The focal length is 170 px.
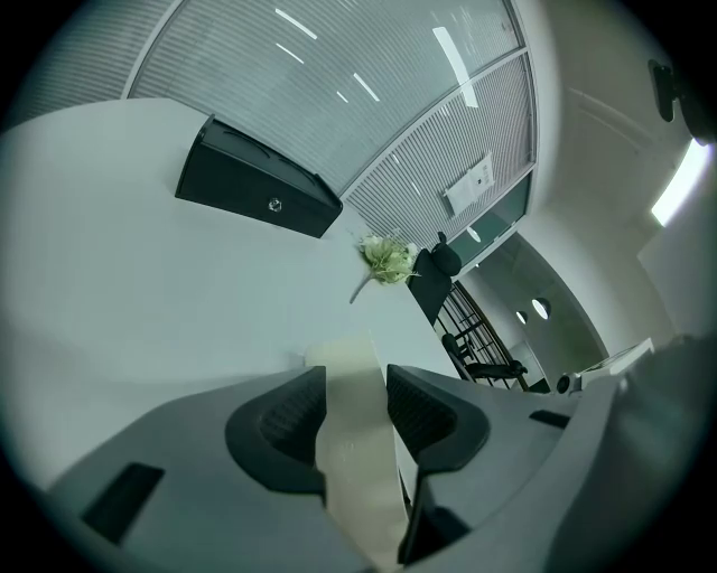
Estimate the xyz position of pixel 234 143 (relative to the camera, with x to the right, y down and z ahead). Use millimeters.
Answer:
(-168, -191, 162)

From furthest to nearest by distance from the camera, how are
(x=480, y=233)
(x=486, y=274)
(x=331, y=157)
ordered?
1. (x=486, y=274)
2. (x=480, y=233)
3. (x=331, y=157)

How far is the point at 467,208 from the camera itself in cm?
129.4

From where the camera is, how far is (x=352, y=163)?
74.0 centimetres

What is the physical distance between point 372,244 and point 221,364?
1.320 ft

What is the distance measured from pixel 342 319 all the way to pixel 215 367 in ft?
0.502

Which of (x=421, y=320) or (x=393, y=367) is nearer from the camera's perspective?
(x=393, y=367)

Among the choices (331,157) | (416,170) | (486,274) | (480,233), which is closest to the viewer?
(331,157)

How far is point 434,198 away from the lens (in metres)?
1.089

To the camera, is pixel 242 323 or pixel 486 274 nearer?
pixel 242 323

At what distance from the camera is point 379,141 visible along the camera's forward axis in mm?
686

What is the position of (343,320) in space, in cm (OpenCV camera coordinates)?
(-1.9, 5.0, 22.2)

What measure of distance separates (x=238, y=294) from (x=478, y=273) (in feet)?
14.661

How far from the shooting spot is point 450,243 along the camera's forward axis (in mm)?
1694

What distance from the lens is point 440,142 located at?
76.5 centimetres

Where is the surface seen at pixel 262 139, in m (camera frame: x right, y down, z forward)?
(-0.386, -0.589, 0.515)

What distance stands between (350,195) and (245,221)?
2.556ft

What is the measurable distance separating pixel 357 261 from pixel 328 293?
0.183 metres

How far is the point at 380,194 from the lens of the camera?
92.5 cm

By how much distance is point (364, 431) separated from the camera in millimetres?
85

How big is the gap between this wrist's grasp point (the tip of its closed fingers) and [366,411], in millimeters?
33

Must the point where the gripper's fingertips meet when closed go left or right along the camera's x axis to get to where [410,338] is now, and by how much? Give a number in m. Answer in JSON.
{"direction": "right", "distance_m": 0.102}

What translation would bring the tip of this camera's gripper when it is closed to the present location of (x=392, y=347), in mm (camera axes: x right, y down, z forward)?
(49, 51, 153)

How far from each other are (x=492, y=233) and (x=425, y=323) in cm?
229.6

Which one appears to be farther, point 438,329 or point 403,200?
point 438,329

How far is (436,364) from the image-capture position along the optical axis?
0.344 m

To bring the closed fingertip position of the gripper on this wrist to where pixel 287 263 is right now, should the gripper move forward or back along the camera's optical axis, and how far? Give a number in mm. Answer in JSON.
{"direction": "forward", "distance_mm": 102}
